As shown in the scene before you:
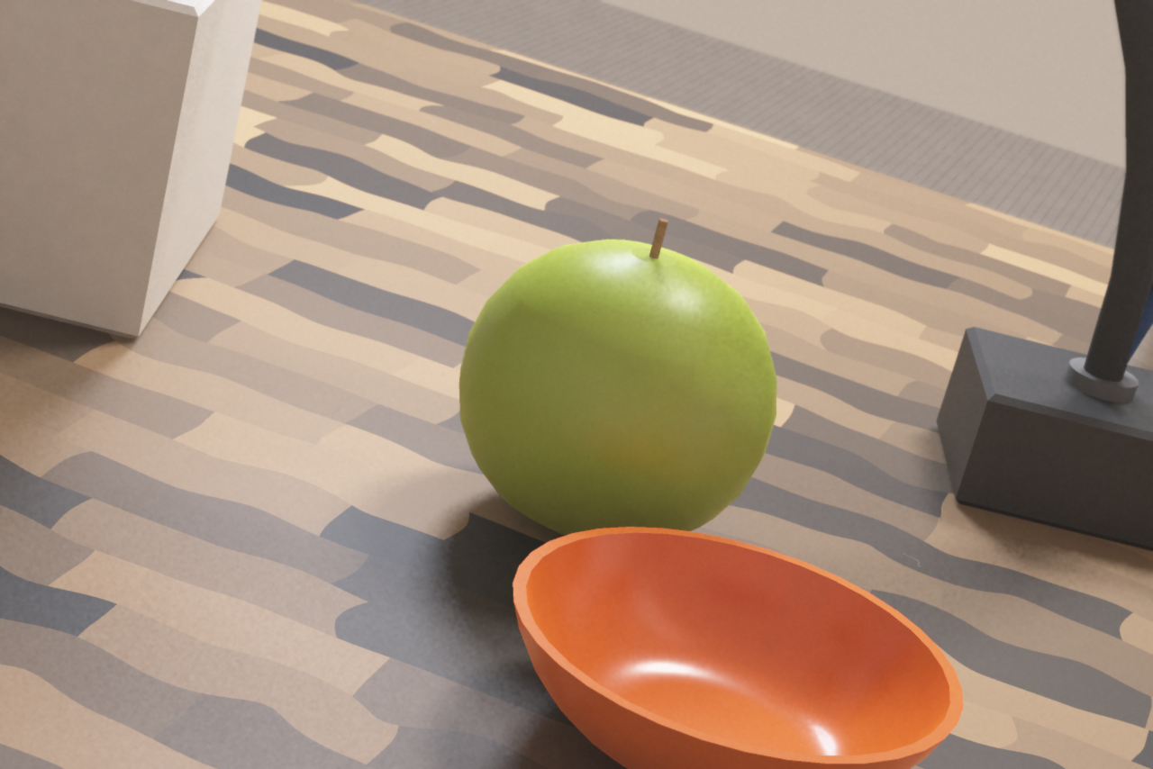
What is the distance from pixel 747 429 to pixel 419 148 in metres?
0.358

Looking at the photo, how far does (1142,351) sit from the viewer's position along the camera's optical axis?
0.850 meters

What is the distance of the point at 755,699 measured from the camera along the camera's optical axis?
565mm

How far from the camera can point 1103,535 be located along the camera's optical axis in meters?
0.722

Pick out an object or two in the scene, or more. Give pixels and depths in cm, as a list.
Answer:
- bowl (727, 655): 57.5 cm

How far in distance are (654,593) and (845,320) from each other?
0.306 m

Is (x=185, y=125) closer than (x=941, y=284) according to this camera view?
Yes

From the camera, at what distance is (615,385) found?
0.590 metres

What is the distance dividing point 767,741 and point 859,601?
4.5 centimetres

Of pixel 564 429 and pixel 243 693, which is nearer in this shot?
pixel 243 693

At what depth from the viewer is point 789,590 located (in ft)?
1.902

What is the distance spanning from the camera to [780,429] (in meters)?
0.745

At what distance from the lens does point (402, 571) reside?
59.2cm

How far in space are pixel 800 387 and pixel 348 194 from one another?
0.185 m

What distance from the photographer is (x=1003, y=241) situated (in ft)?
3.324

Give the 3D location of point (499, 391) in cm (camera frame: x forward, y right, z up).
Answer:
(60.3, -1.9, -0.2)

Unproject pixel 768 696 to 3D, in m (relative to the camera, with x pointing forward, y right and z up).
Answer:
(0.567, 0.046, -0.074)
